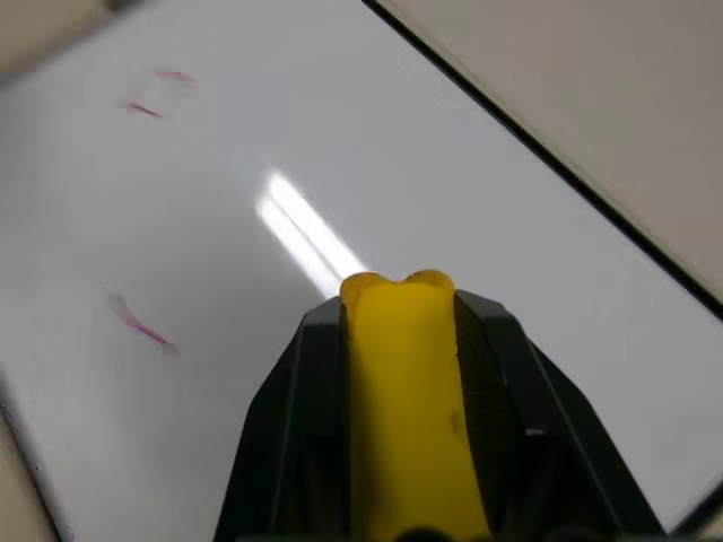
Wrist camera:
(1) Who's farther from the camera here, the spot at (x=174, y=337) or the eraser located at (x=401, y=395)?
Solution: the spot at (x=174, y=337)
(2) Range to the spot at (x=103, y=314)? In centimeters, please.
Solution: 15.2 cm
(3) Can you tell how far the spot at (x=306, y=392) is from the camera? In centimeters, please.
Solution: 6.7 cm
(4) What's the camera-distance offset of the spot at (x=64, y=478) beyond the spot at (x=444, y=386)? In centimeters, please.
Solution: 4.9 cm
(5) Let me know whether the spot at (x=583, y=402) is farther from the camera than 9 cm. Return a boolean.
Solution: false
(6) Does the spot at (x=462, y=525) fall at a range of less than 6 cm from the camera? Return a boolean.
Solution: false
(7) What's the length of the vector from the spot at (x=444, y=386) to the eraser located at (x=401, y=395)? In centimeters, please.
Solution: 0.9 cm
